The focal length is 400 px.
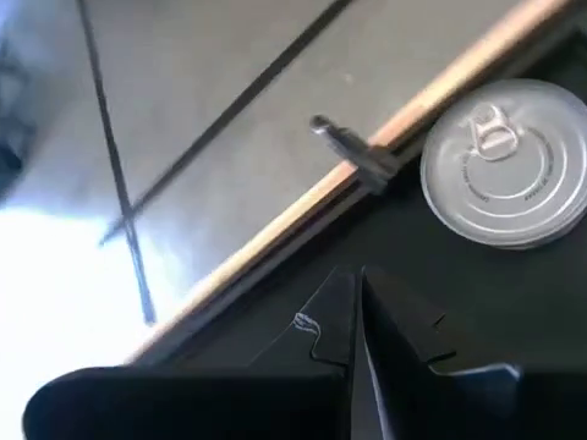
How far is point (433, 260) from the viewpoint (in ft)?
0.77

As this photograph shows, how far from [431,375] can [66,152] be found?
9.627 feet

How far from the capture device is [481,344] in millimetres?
61

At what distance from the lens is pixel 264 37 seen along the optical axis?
1.68 m

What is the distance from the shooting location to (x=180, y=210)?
71.34 inches

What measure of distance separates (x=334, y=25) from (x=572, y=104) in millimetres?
1444

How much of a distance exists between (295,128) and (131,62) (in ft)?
4.44

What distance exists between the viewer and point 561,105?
0.593ft

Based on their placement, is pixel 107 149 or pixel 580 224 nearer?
pixel 580 224

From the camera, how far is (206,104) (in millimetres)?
1841

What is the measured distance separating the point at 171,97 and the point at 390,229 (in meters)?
1.98

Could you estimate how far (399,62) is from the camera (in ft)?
4.13

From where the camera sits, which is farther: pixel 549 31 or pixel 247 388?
pixel 549 31

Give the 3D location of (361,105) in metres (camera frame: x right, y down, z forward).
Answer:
(0.231, -0.385, 1.323)

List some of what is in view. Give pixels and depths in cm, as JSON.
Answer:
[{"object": "black clamp", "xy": [354, 155], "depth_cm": 25.1}]

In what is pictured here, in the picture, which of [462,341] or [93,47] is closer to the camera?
[462,341]

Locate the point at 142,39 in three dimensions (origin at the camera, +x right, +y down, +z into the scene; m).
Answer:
(-0.837, -1.010, 2.295)

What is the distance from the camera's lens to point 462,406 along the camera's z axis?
4.5cm
